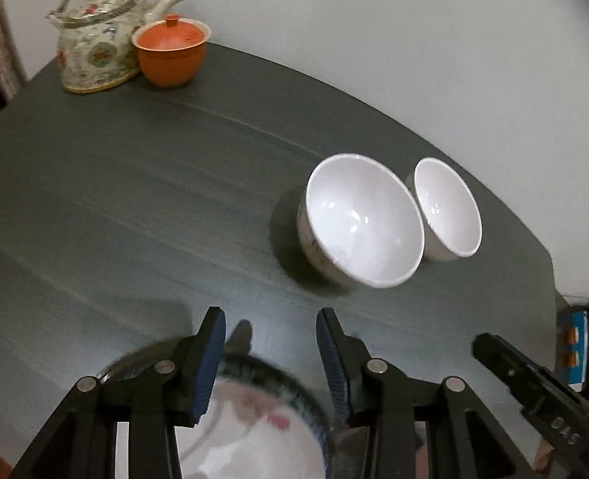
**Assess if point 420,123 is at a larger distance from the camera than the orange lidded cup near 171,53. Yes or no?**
Yes.

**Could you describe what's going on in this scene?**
A dark table with a curved edge stands against a pale wall, holding two white cups near the middle and some more colourful pottery at the far left. The black fingers of a gripper reach in from the bottom, above a dark-rimmed plate or tray with a pale centre and pinkish marks. Part of another black device pokes in from the lower right.

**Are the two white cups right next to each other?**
Yes, the two white cups sit side by side.

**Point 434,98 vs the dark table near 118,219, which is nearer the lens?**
Of point 434,98 and the dark table near 118,219, the shallower in depth is the dark table near 118,219.

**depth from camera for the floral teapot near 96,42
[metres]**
Looking through the camera, the floral teapot near 96,42 is about 0.176 m away.

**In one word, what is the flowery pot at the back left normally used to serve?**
Tea

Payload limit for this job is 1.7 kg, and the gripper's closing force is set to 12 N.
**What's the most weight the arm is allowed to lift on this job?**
The payload limit for this job is 1.7 kg.

